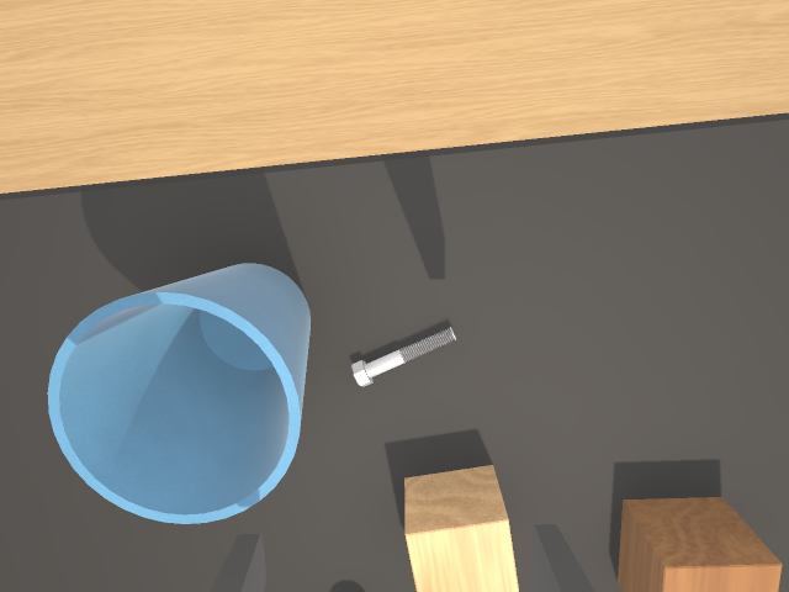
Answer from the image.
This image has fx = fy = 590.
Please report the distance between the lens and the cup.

around 8.3 in

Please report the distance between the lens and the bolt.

around 9.2 in

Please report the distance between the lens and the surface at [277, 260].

around 9.1 in

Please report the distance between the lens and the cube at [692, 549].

around 8.8 in

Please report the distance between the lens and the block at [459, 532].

around 8.6 in

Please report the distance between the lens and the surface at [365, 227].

around 9.0 in

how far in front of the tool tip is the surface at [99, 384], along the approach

around 1.4 in

